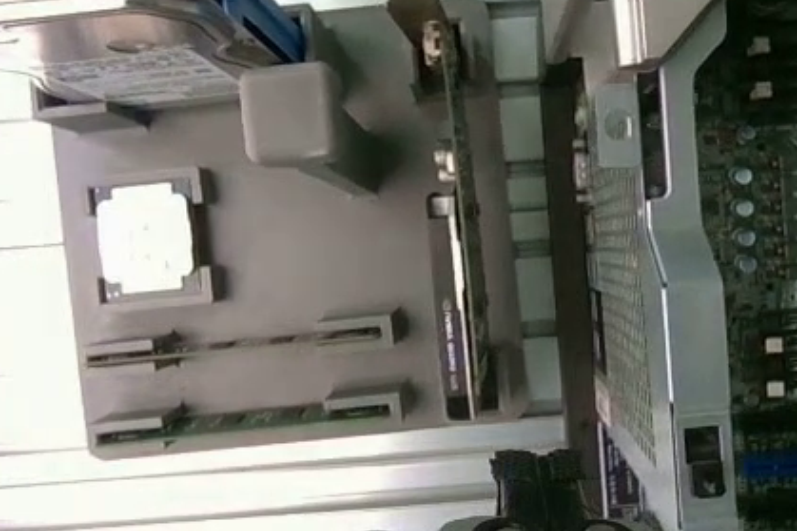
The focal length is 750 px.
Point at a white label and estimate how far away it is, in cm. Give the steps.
Pixel: (160, 75)
Edge pixels: (66, 86), (223, 69)
Apparent size = sqrt((223 - 66)**2 + (86 - 69)**2) = 158 px
True size ~ 6.4 cm
Distance from the camera = focal length * true size / apparent size = 750 * 6.4 / 158 = 30.4 cm
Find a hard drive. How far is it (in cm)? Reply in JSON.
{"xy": [147, 18], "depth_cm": 23.1}
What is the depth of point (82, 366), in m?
0.363
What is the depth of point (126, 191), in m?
0.349
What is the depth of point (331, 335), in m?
0.355
